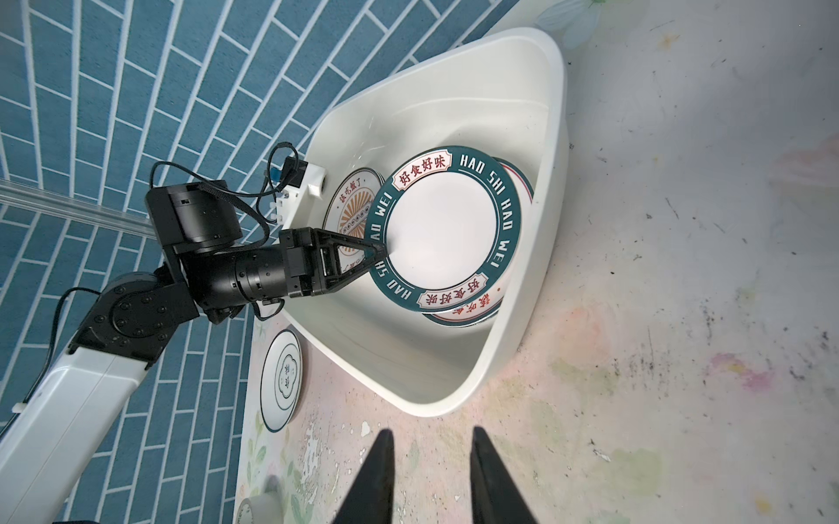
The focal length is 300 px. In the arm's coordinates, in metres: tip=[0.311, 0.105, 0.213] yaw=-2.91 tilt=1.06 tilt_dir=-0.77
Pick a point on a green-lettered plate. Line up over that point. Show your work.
Green-lettered plate: at (443, 236)
Spot straight below the gripper: (600, 411)
Error right in the image ≈ -0.108 m
Error up in the image ≈ 0.161 m
Image right, in the arm's axes = (cos(yaw), sin(yaw)) = (cos(-2.91), sin(-2.91)) = (-0.973, -0.230)
Image up, in the arm's axes = (-sin(yaw), cos(yaw)) = (0.230, -0.973)
Move = error right × image right + error up × image up = -0.108 × (-0.973, -0.230) + 0.161 × (0.230, -0.973) = (0.142, -0.132) m
New position = tip + move = (0.311, 0.105) + (0.142, -0.132) = (0.453, -0.027) m
Length of the move = √(0.142² + (-0.132)²) = 0.194 m
Lined up before moving (within 0.02 m)? 0.194 ≥ 0.02, so no
